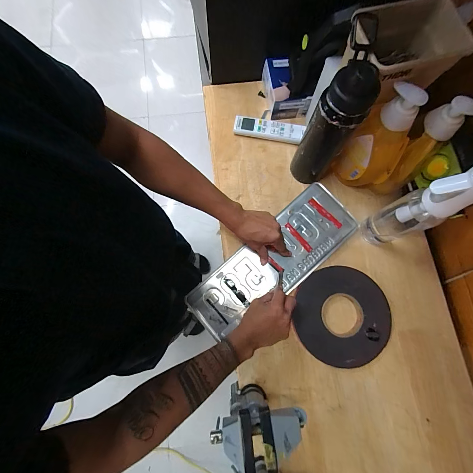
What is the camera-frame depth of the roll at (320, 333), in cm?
50.5
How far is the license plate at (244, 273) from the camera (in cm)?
53.1
